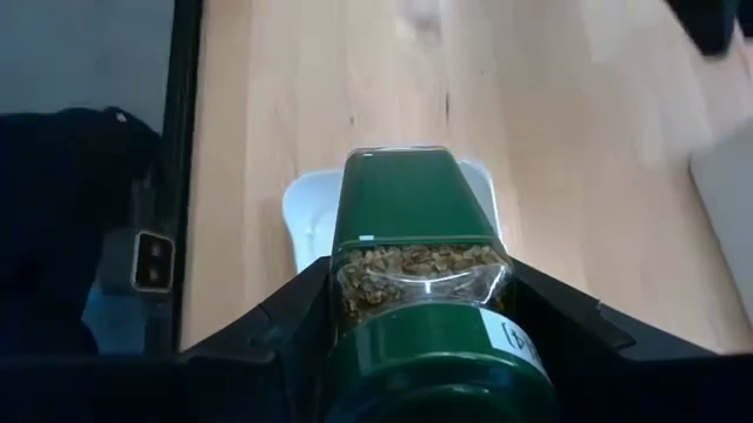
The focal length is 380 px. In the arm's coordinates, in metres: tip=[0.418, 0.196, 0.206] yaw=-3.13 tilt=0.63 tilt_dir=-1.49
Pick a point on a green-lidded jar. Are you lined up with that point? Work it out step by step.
Green-lidded jar: at (420, 261)
Where the gripper would land, going straight down: (414, 276)
Gap right in the image: about 0.000 m
Gap up in the image: about 0.001 m
Image right, in the arm's axes = (cos(yaw), sin(yaw)) = (cos(-3.13), sin(-3.13)) = (-1.000, -0.012)
Image up, in the arm's axes = (-sin(yaw), cos(yaw)) = (0.012, -1.000)
Move = gap right * image right + gap up * image up = 0.000 * (-1.000, -0.012) + 0.001 * (0.012, -1.000) = (0.000, -0.001) m
Target = tip + move = (0.418, 0.196) + (0.000, -0.001) = (0.418, 0.195) m
Length of the move = sqrt(0.000^2 + (-0.001)^2) = 0.001 m
Lined up (within 0.02 m)? 0.001 < 0.02, so yes
